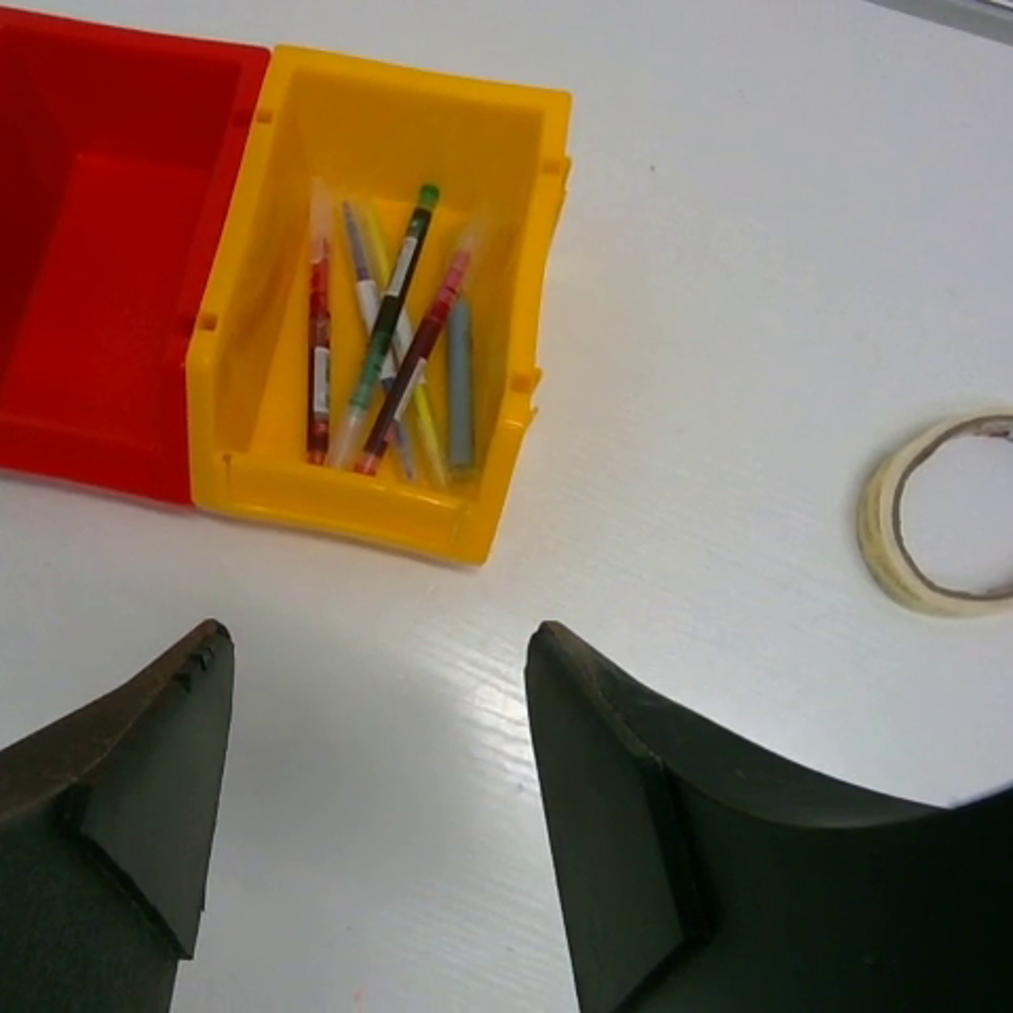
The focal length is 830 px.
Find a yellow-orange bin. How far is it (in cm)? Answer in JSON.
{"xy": [368, 127], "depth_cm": 34.2}
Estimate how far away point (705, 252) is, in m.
0.39
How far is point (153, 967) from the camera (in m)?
0.10
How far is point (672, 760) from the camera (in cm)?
8.4
